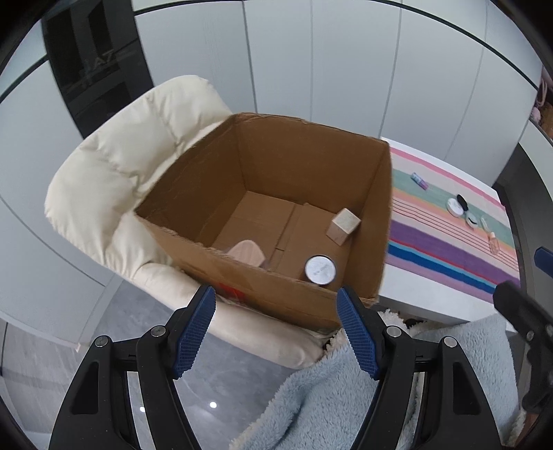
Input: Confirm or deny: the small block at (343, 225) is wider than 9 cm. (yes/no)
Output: No.
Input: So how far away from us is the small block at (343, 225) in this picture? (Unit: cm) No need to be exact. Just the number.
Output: 40
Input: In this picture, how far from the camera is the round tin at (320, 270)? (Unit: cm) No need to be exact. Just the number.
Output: 34
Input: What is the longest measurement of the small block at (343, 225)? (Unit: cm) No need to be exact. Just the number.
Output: 7
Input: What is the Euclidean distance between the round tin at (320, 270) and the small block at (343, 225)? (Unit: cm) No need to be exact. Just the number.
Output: 11
